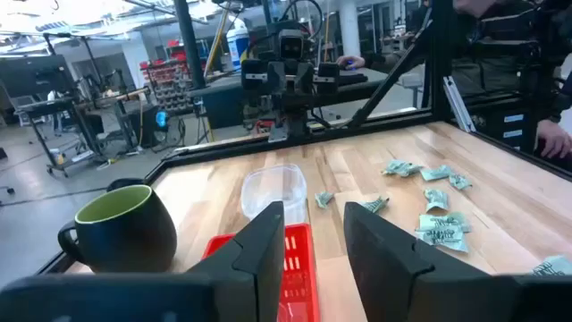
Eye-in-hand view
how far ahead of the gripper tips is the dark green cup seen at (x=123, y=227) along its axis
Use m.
About 0.166 metres.
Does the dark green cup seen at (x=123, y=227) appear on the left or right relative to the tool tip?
Left.
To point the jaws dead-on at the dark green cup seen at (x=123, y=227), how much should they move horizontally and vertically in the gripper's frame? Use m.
0.185 metres left / 0.112 metres down.
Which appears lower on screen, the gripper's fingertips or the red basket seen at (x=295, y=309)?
The red basket seen at (x=295, y=309).
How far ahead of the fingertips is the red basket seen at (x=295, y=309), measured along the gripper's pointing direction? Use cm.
About 8.8 centimetres.
